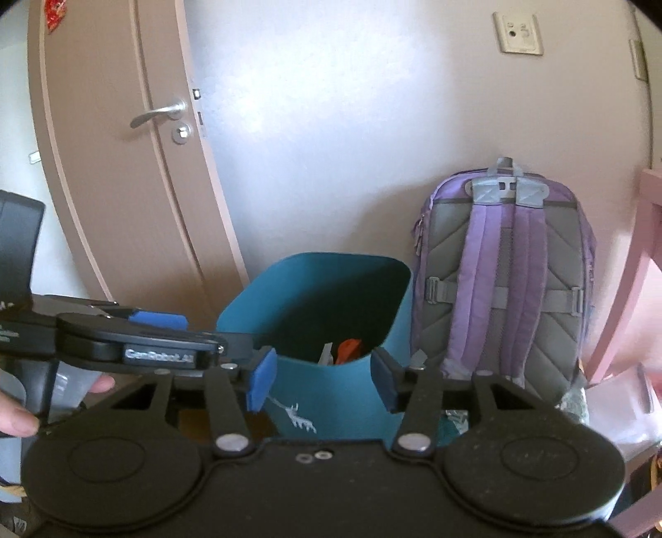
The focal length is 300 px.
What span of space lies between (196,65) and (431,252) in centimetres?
71.4

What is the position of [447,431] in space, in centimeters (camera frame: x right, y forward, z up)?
(20.8, 45.1, -25.8)

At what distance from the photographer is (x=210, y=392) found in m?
0.08

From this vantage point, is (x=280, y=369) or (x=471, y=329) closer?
(x=280, y=369)

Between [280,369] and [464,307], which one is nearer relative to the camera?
[280,369]

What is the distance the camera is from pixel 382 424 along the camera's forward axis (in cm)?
35.9

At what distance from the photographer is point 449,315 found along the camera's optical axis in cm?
48.2

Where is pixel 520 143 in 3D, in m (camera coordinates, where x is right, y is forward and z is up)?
(0.345, 0.424, 0.243)

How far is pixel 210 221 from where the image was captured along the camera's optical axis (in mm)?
693

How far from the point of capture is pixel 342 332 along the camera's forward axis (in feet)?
1.74

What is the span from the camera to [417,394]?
0.252ft

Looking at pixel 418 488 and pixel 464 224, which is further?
pixel 464 224

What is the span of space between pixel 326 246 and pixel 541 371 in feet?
1.75

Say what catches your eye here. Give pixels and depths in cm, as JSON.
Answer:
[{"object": "bin", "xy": [331, 397], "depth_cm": 29.5}]

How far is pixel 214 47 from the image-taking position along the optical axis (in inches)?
21.40

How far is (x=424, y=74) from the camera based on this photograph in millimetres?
436

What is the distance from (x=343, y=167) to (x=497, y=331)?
0.43m

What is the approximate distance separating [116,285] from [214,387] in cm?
107.8
